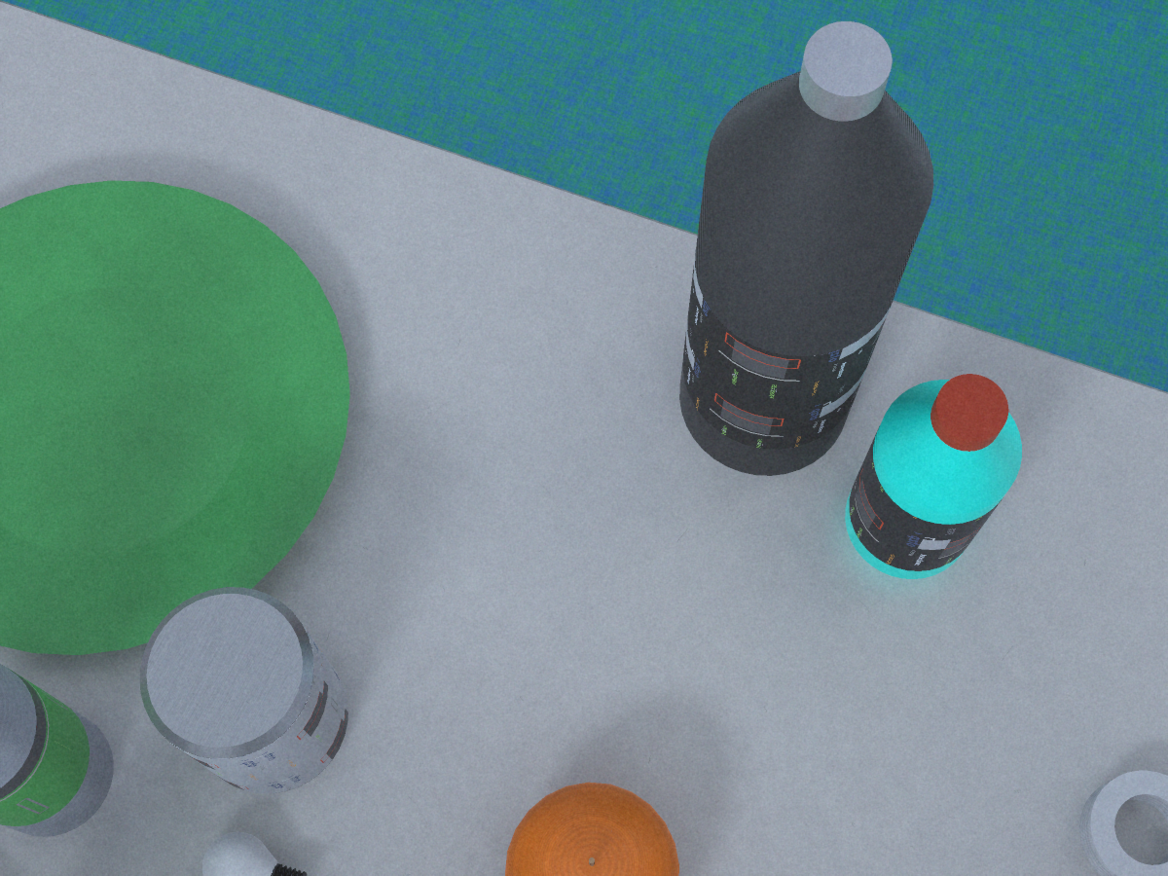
Work out how far the can at [244, 690] is from the spot at pixel [741, 161]. Round it. -> around 30cm
Work out how far the spot at pixel [344, 674] is from the bottle at [932, 476]. Round it. -> around 30cm
Work out how far the spot at pixel [467, 528] is from the spot at pixel [352, 739]. Round it. -> around 12cm
Work out how far the spot at pixel [1039, 373] is from the spot at pixel [722, 97]. Round it. -> around 85cm
Distance of the spot at pixel [741, 161] from the lens? Round it. -> around 61cm
How much distance separates the camera from the bottle at [932, 476]? Round it. -> around 71cm
Compared with the can at [244, 690], is the spot at pixel [722, 97] farther from the camera? -> yes
200cm: is the spot at pixel [344, 674] farther than that from the camera? -> no
